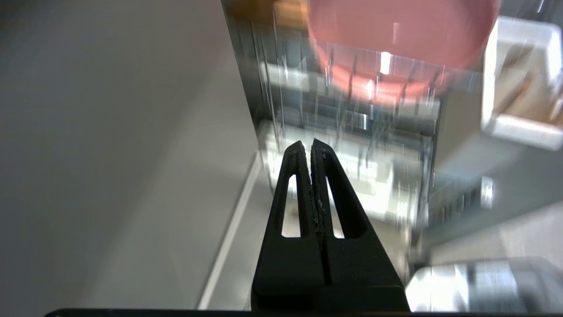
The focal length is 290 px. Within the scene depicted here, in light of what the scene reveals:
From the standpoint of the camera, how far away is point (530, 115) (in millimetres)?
295

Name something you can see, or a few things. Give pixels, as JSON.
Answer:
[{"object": "plate", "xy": [396, 31]}]

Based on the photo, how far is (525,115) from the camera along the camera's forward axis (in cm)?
29.7
